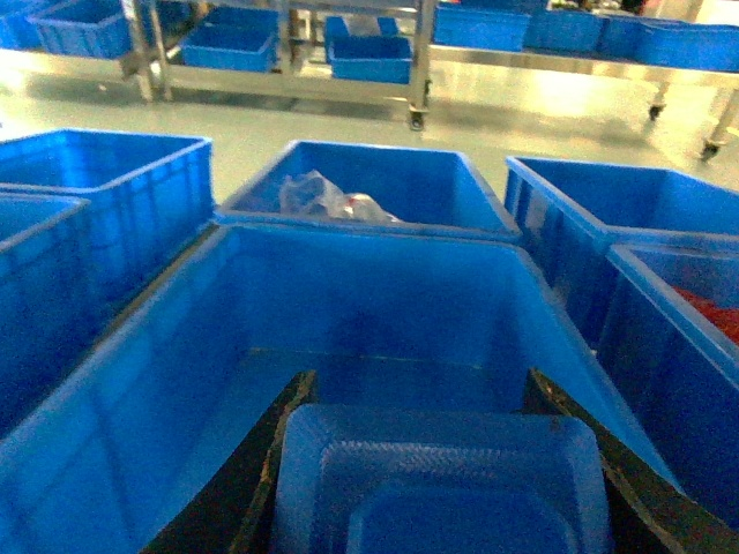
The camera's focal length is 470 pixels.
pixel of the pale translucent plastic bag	(x=329, y=200)
